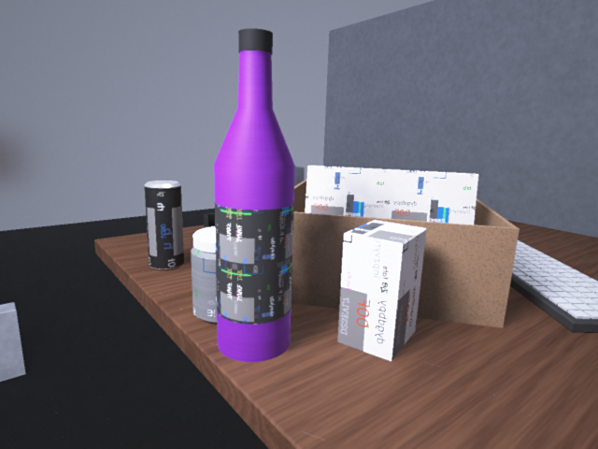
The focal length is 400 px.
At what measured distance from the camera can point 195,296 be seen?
1.486ft

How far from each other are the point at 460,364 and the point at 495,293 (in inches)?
4.47

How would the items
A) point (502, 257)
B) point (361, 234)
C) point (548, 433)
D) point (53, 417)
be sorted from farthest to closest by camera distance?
point (53, 417), point (502, 257), point (361, 234), point (548, 433)

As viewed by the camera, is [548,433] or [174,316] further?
[174,316]

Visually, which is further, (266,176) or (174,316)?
(174,316)

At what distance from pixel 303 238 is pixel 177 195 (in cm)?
22.5

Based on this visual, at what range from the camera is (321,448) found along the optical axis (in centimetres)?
28.3

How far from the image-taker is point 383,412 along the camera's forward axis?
0.321 metres

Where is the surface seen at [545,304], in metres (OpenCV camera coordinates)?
(0.316, 0.103, 0.510)

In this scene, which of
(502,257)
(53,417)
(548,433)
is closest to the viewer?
(548,433)

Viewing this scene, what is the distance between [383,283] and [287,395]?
0.134 m

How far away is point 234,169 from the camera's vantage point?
34.3cm

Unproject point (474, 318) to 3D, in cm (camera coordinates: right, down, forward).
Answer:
(20.8, 11.2, 47.2)

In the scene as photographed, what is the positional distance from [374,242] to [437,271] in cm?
13.4

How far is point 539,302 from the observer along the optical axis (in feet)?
1.712

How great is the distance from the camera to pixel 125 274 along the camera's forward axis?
1.997ft

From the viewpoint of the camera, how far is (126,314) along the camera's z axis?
7.846ft

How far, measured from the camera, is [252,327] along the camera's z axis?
0.375 m

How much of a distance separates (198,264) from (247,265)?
0.331 ft

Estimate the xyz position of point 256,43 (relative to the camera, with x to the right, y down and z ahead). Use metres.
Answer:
(-0.036, -0.154, 0.338)

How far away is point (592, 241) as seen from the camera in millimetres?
866

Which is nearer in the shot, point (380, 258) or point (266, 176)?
point (266, 176)

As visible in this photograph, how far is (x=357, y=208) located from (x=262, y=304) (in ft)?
0.710
